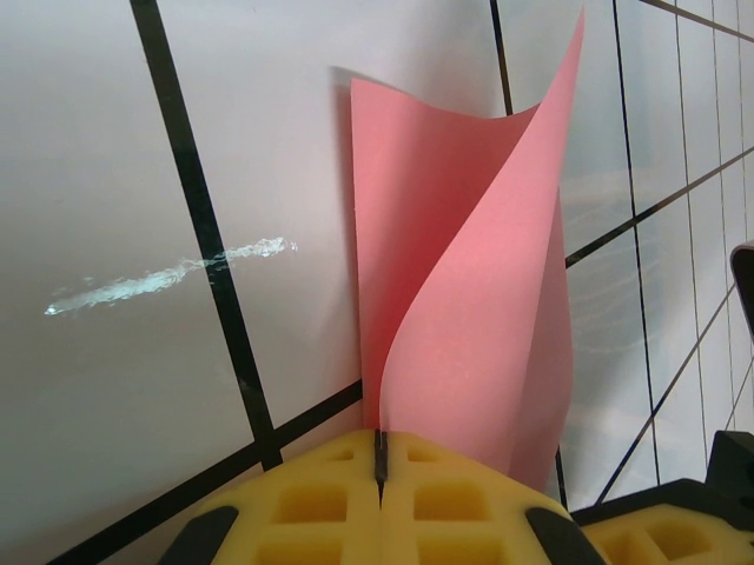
1. To bring the faint white scuff at (121, 288) to the middle of the view, should the image content be dragged left or right?
right
2. Dragging the faint white scuff at (121, 288) to the right in the image: away from the centre or toward the centre?
toward the centre
